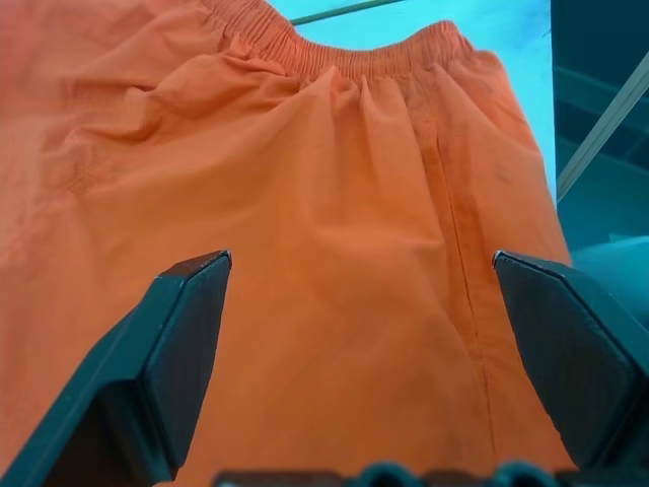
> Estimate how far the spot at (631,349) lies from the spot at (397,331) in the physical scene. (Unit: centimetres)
9.9 cm
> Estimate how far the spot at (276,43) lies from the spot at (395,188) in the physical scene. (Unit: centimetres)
14.4 cm
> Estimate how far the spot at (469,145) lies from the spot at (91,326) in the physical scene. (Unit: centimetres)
19.6 cm
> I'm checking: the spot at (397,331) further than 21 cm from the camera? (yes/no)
no
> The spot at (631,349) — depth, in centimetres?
6.1 cm
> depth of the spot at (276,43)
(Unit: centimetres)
26.4 cm
